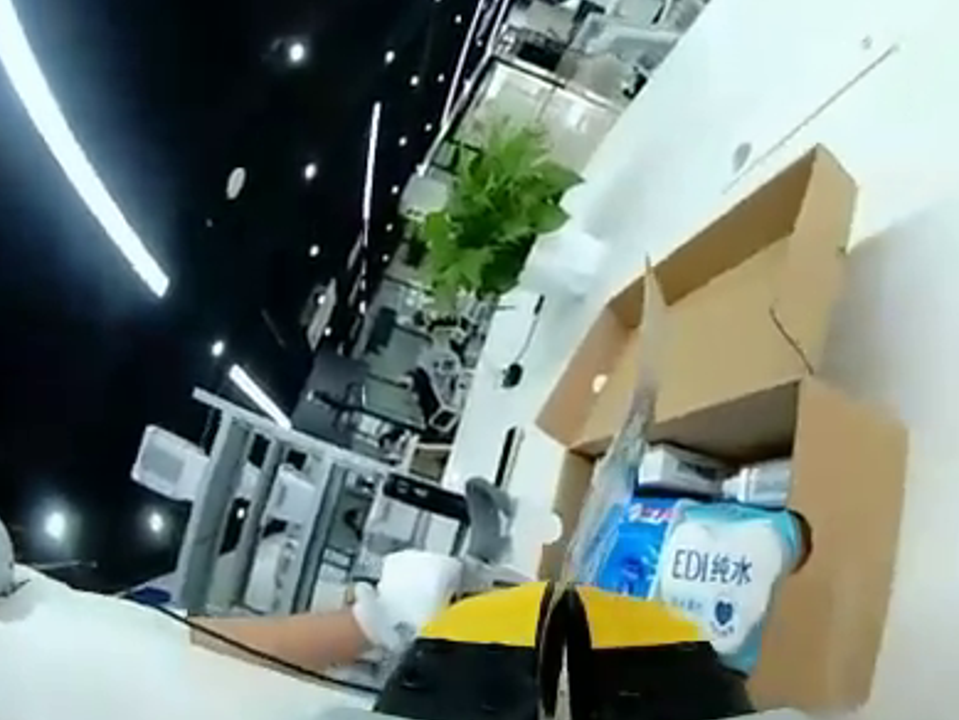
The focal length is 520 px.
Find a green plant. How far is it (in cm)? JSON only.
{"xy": [509, 186], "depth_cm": 83.6}
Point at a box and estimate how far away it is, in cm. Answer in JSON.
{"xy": [750, 284], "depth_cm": 34.8}
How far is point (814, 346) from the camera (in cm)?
21.5
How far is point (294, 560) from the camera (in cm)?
211.2
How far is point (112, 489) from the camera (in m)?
2.17
